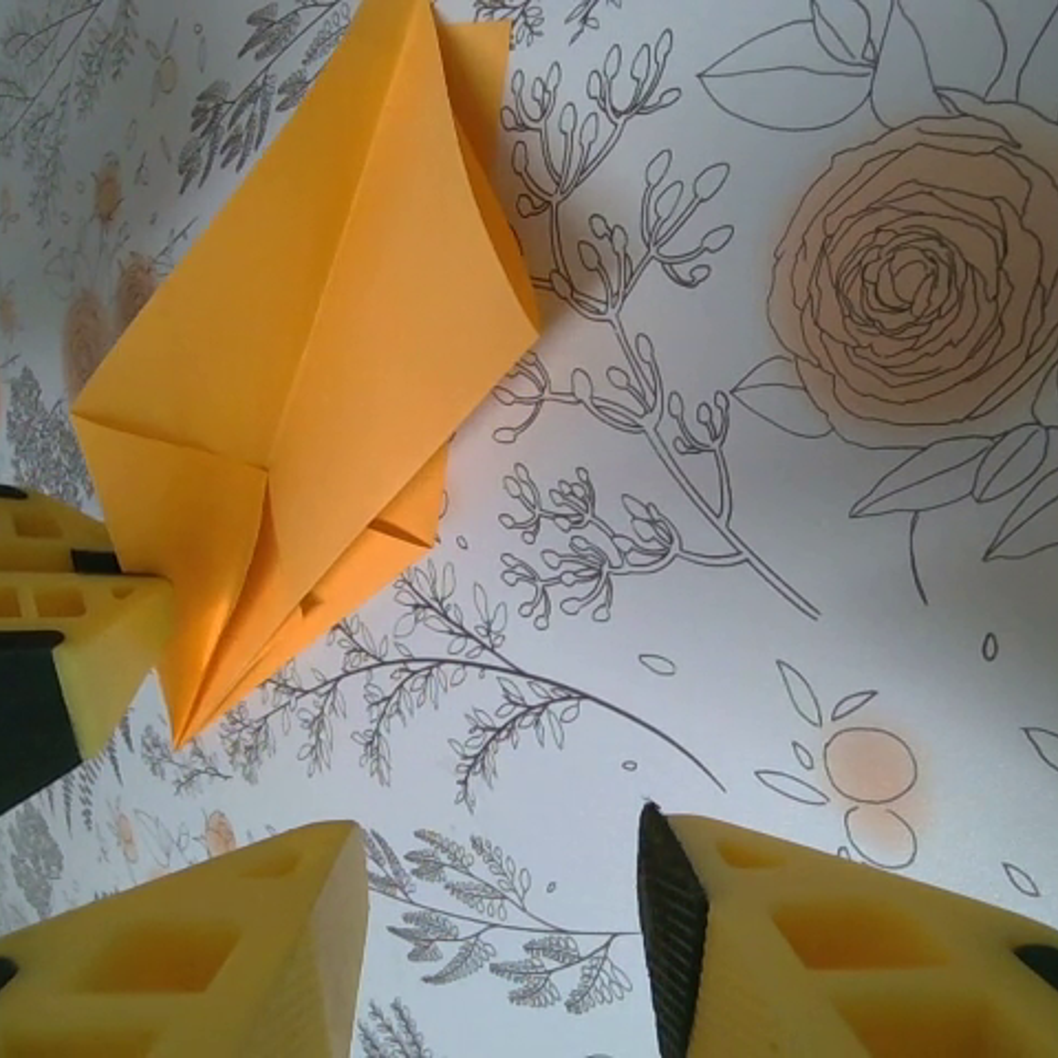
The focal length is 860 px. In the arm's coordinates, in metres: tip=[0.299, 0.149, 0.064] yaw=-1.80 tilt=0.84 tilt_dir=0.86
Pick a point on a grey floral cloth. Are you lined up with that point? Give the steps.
Grey floral cloth: at (816, 552)
Spot straight below the gripper: (751, 735)
Gap right in the picture: about 0.011 m
Gap up in the picture: about 0.029 m
Picture right, in the arm's axes = (cos(yaw), sin(yaw)) = (cos(-1.80), sin(-1.80)) = (-0.227, -0.974)
Picture up, in the arm's axes = (-sin(yaw), cos(yaw)) = (0.974, -0.227)
Move = gap right * picture right + gap up * picture up = 0.011 * (-0.227, -0.974) + 0.029 * (0.974, -0.227) = (0.026, -0.017) m
Goal = tip + move = (0.299, 0.149) + (0.026, -0.017) = (0.325, 0.132) m
Length of the move = sqrt(0.026^2 + (-0.017)^2) = 0.031 m
Lined up (within 0.02 m)? 0.031 >= 0.02, so no
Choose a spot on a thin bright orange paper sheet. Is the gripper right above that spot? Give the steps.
Thin bright orange paper sheet: at (267, 419)
Spot straight below the gripper: (751, 735)
Gap right in the picture: about -0.108 m
Gap up in the picture: about 0.052 m
Picture right, in the arm's axes = (cos(yaw), sin(yaw)) = (cos(-1.80), sin(-1.80)) = (-0.227, -0.974)
Picture up, in the arm's axes = (-sin(yaw), cos(yaw)) = (0.974, -0.227)
Move = gap right * picture right + gap up * picture up = -0.108 * (-0.227, -0.974) + 0.052 * (0.974, -0.227) = (0.075, 0.093) m
Goal = tip + move = (0.299, 0.149) + (0.075, 0.093) = (0.374, 0.242) m
Length of the move = sqrt(0.075^2 + 0.093^2) = 0.119 m
Lined up (within 0.02 m)? 0.119 >= 0.02, so no
